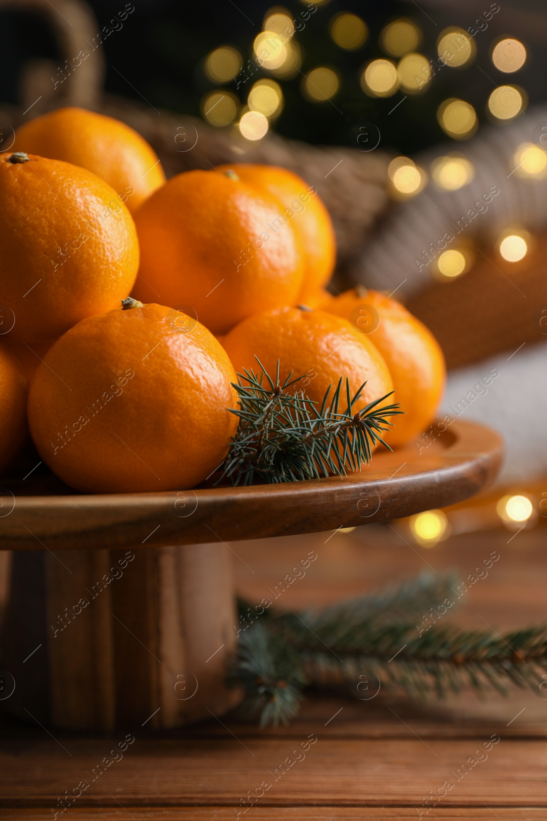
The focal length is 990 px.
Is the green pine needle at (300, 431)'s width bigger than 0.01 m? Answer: yes
